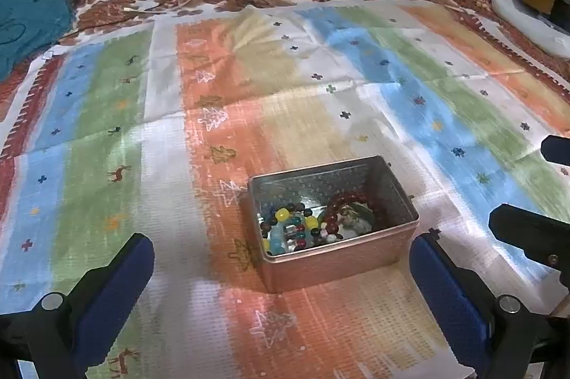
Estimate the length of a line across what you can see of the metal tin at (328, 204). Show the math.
Real size ≈ 11.0 cm
Opposite edges: (320, 165), (343, 277)
Apparent size = √((343 − 320)² + (277 − 165)²) = 114 px
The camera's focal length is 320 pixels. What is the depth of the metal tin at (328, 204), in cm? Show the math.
Distance = focal length × real size / apparent size = 320 × 11.0 / 114 = 30.9 cm
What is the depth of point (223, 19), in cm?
71.8
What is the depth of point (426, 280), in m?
0.093
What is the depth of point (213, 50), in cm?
60.3
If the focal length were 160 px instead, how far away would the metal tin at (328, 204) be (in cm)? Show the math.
Distance = focal length × real size / apparent size = 160 × 11.0 / 114 = 15.4 cm
